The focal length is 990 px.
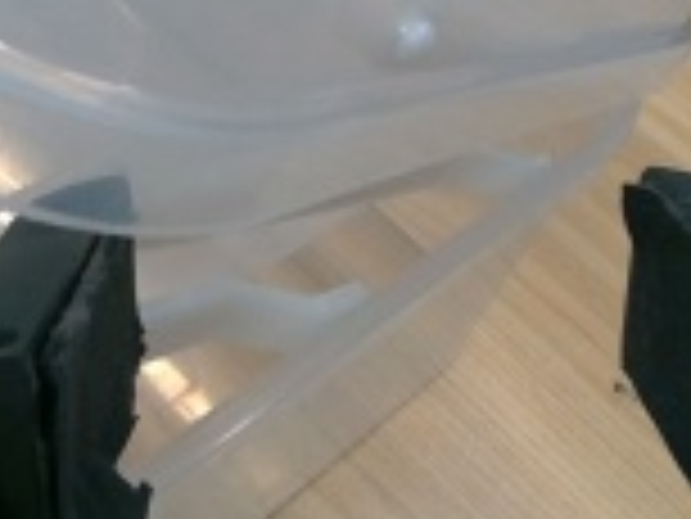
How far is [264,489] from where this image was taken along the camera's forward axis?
227mm

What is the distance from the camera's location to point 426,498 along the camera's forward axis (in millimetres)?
258

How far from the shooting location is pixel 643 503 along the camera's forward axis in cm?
27.3

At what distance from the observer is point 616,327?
0.307 m

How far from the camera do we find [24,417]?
0.070 meters

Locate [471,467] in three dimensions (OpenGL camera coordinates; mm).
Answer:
(33, -54, -267)

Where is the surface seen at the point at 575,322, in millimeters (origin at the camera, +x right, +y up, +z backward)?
(70, -19, -305)

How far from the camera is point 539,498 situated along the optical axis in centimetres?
26.6

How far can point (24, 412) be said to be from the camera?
0.230 ft

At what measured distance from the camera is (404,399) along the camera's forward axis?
0.269 m

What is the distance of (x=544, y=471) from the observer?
271 mm
